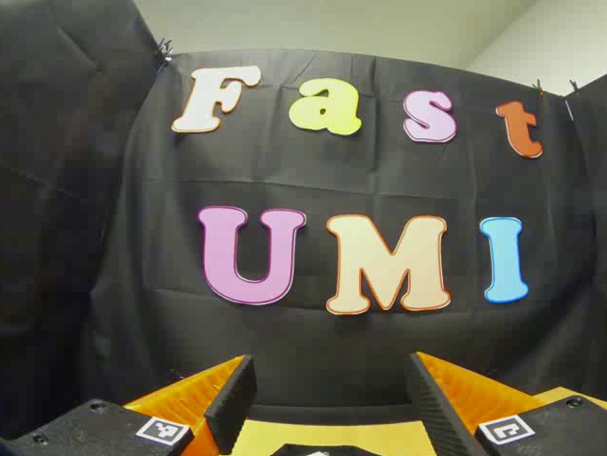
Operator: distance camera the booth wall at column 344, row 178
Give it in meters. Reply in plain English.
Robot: The distance from the camera to the booth wall at column 344, row 178 is 0.828 m.
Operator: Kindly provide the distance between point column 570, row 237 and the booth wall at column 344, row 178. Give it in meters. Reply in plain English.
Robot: The distance from point column 570, row 237 to the booth wall at column 344, row 178 is 0.791 m.
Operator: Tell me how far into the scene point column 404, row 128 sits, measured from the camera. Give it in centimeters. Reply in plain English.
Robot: Point column 404, row 128 sits 85.3 cm from the camera.
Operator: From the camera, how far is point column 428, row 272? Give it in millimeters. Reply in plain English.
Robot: Point column 428, row 272 is at a depth of 754 mm.
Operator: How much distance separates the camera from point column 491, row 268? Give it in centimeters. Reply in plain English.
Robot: Point column 491, row 268 is at a depth of 74.1 cm.
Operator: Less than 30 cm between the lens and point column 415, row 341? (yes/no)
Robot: No
